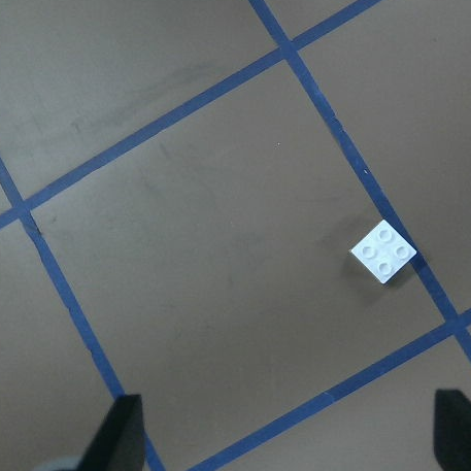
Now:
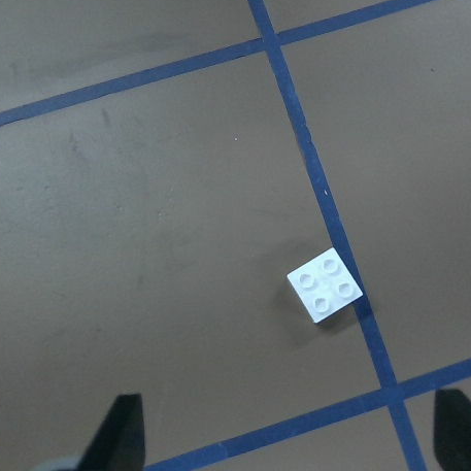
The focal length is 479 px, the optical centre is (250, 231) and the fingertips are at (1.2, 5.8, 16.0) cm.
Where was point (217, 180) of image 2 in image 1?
[272, 183]
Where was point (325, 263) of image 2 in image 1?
[380, 234]
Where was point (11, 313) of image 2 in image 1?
[135, 329]
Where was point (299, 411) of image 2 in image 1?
[383, 354]
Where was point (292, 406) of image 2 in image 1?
[376, 351]
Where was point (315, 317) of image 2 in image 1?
[382, 279]
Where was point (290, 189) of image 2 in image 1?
[334, 176]
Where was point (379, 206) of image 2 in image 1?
[414, 173]
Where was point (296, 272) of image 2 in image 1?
[358, 247]
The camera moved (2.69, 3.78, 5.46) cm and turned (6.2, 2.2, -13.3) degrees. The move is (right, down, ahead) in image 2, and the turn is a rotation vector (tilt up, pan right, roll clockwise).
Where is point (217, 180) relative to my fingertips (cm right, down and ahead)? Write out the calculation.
Same point in image 1: (272, 183)
Lens distortion: small
Corrected for the turn = (272, 183) rotated by (-6.2, -2.2, 13.3) degrees = (258, 239)
Disparity in y = 239 − 180 = 59 px
Pixels from centre = 239 − 231 = 8 px
Depth = (focal length × move down − pixels from centre × move ahead) ÷ disparity = (479 × 3.78 − 8 × 5.46) ÷ 59 = (1810.62 − 43.68) ÷ 59 = 1766.94 ÷ 59 = 29.9 cm
Right of the camera = (x − centre x) × depth ÷ focal length = (217 − 250) × 29.9 ÷ 479 = -2.1 cm
Down from the camera = (y − centre y) × depth ÷ focal length = (180 − 231) × 29.9 ÷ 479 = -3.2 cm
From the fingertips = (right, down, depth) − fingertips = (-2.1, -3.2, 29.9) − (1.2, 5.8, 16.0) = (-3.3, -9.0, 13.9) cm
Between the fingers? no
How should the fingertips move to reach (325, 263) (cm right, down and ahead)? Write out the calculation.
Same point in image 1: (380, 234)
Lens distortion: small
Corrected for the turn = (380, 234) rotated by (-6.2, -2.2, 13.3) degrees = (352, 313)
Disparity in y = 313 − 263 = 50 px
Pixels from centre = 313 − 231 = 82 px
Depth = (focal length × move down − pixels from centre × move ahead) ÷ disparity = (479 × 3.78 − 82 × 5.46) ÷ 50 = (1810.62 − 447.72) ÷ 50 = 1362.9 ÷ 50 = 27.3 cm
Right of the camera = (x − centre x) × depth ÷ focal length = (325 − 250) × 27.3 ÷ 479 = 4.3 cm
Down from the camera = (y − centre y) × depth ÷ focal length = (263 − 231) × 27.3 ÷ 479 = 1.8 cm
From the fingertips = (right, down, depth) − fingertips = (4.3, 1.8, 27.3) − (1.2, 5.8, 16.0) = (3.1, -4.0, 11.3) cm
Between the fingers? no
